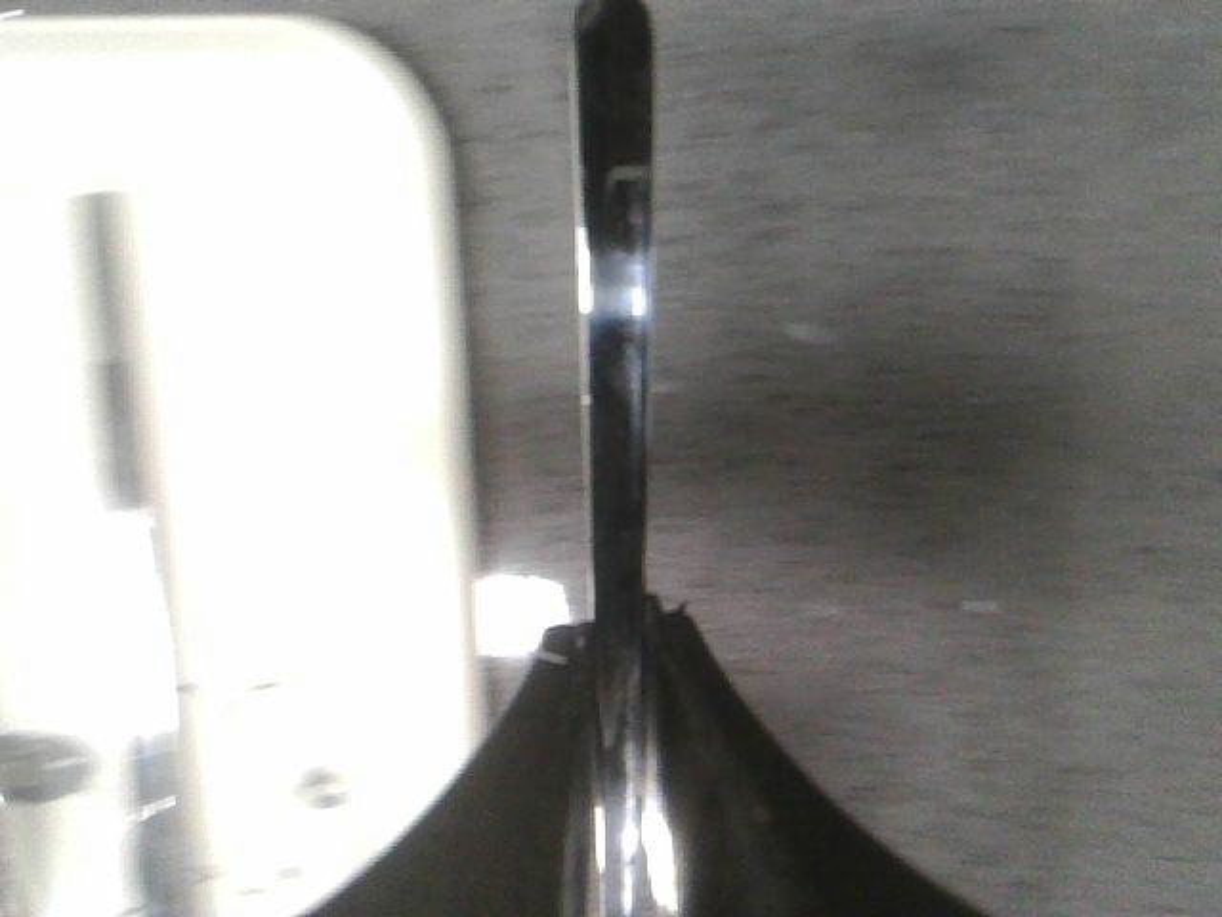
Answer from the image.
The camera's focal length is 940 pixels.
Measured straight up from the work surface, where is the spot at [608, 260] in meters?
Its height is 0.153 m.

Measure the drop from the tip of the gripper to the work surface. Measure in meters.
The tips are 0.119 m up.

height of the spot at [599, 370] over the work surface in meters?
Its height is 0.146 m.

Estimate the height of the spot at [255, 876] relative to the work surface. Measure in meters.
Its height is 0.000 m.

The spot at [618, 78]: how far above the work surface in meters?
Its height is 0.162 m.

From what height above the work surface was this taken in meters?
The camera is at 0.234 m.

